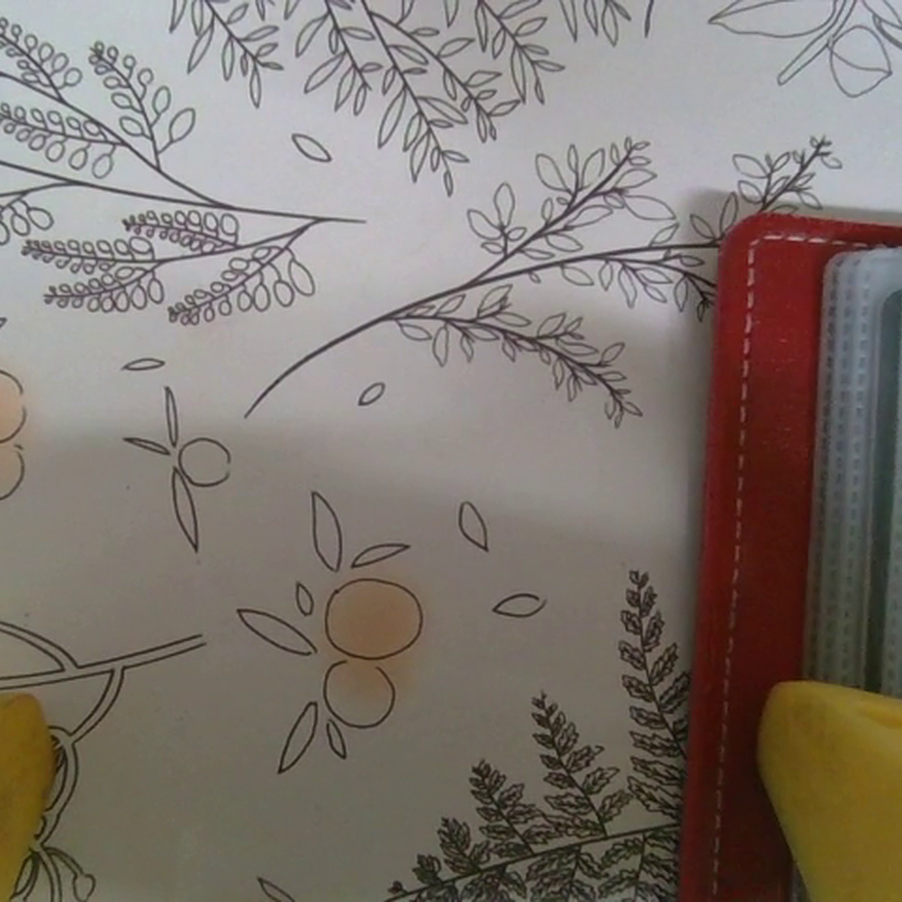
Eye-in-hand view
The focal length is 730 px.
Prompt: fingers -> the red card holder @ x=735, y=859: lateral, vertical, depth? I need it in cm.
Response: 4.3 cm right, 1.8 cm down, 0.7 cm back.

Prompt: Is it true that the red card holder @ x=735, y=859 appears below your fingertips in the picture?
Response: Yes.

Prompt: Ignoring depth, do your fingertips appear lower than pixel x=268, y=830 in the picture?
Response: No.

